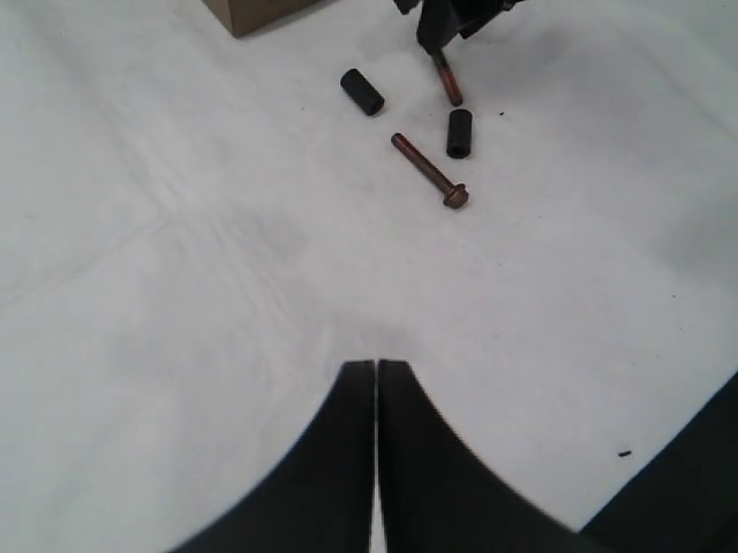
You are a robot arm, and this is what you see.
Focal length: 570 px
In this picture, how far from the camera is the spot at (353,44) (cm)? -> approx. 46.2 cm
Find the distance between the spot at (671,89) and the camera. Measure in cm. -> approx. 47.0 cm
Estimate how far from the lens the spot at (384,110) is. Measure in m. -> approx. 0.438 m
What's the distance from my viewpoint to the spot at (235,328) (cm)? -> approx. 36.1 cm
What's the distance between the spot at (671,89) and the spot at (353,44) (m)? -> approx. 0.262 m
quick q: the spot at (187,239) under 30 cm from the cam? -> no
